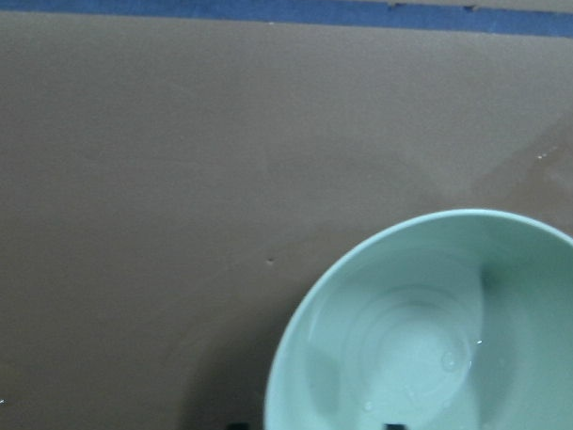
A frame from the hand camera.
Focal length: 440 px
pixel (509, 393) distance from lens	6.7 inches
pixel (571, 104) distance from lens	6.9 inches
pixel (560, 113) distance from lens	6.9 inches
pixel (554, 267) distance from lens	5.9 inches
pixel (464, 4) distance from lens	6.7 inches
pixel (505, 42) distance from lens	6.8 inches
